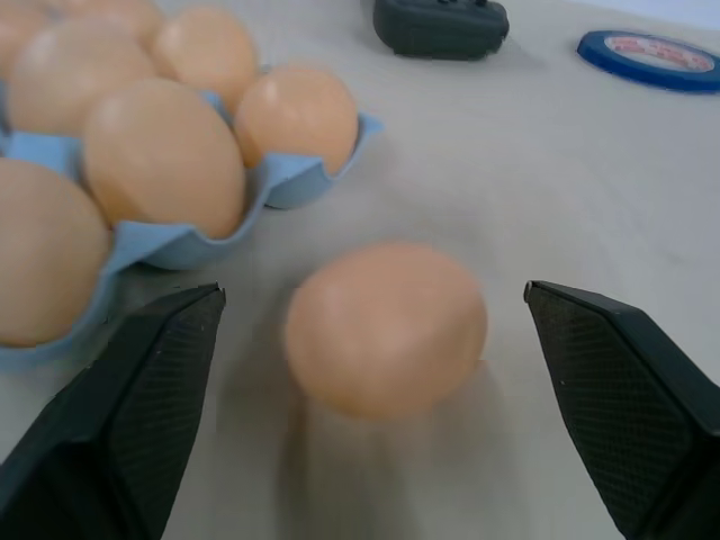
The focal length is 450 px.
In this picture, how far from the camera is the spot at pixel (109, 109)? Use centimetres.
I'd estimate 11.3 centimetres.
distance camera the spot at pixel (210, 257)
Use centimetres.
12.6 centimetres or so.
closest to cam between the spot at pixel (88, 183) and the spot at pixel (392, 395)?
I'd say the spot at pixel (392, 395).
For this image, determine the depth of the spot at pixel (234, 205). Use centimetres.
About 12.4 centimetres.
